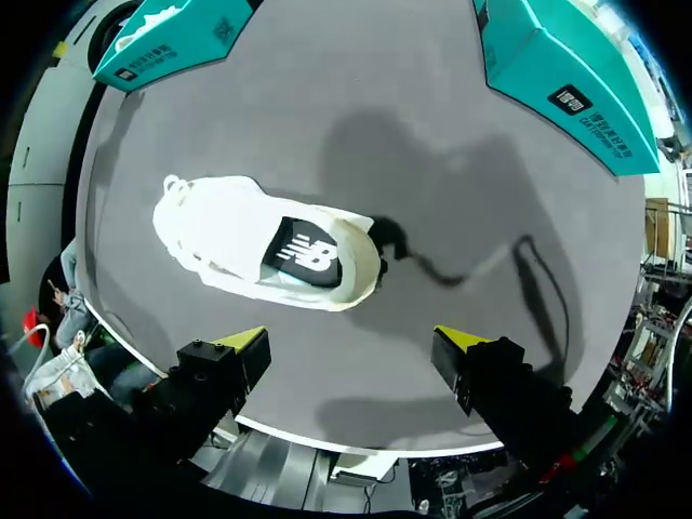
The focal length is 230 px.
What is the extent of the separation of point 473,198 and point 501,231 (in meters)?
0.056

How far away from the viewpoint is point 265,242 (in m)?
0.165

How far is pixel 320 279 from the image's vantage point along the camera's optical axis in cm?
21.9

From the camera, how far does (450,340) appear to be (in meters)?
0.092

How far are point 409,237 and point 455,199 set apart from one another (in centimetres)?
7.1

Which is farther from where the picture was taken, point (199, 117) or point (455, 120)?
point (199, 117)

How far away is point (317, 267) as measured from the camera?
219mm

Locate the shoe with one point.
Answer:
(271, 254)

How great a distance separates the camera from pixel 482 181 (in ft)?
0.763

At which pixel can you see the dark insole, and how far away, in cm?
(304, 254), 21.8 cm

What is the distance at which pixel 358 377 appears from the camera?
277 mm

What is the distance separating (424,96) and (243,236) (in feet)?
0.831

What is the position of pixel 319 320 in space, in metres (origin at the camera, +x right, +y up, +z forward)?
(-0.039, -0.087, 0.269)

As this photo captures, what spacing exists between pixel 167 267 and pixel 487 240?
46.3 centimetres

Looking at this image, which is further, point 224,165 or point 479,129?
point 224,165

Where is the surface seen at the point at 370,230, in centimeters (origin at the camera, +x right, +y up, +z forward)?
(2.1, 2.0, 25.0)

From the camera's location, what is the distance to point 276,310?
0.893ft

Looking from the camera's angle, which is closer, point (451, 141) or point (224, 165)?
point (451, 141)

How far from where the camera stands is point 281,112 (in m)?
0.241
